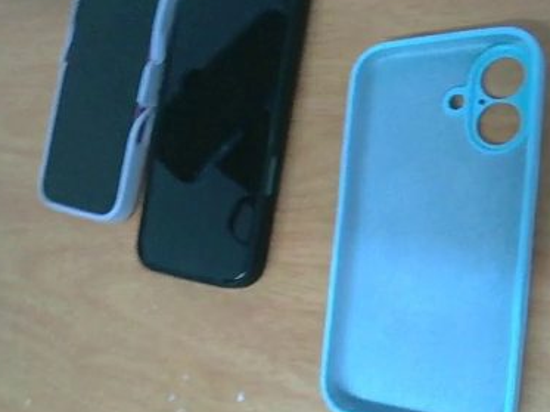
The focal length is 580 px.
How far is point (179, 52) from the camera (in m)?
0.289
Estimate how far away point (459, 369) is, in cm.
21.5
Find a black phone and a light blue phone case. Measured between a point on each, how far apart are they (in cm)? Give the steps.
Black phone: at (238, 30), depth ≈ 27.0 cm
Light blue phone case: at (435, 223), depth ≈ 22.5 cm
Difference across the image ≈ 12.4 cm
Depth difference = 27.0 - 22.5 = 4.5 cm
Distance = √(difference across the image² + depth difference²) = √(12.4² + 4.5²) = 13.2 cm
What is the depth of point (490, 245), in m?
0.214
